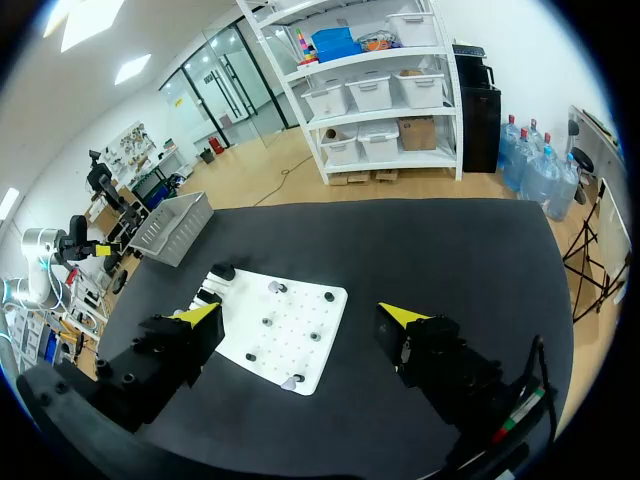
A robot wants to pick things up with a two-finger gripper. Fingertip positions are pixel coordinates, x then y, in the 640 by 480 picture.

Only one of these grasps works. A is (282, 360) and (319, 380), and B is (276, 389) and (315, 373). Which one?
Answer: B

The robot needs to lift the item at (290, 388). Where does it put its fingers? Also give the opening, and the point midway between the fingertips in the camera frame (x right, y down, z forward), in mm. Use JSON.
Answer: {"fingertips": [[280, 374], [308, 391]], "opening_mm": 45, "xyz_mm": [-16, 188, 216]}

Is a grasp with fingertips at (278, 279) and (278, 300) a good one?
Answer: Yes

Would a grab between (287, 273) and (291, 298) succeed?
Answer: No

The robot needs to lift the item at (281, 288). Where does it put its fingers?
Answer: [[278, 279], [280, 299]]

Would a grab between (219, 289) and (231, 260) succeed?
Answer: Yes

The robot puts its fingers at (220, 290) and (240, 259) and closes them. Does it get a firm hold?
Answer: Yes

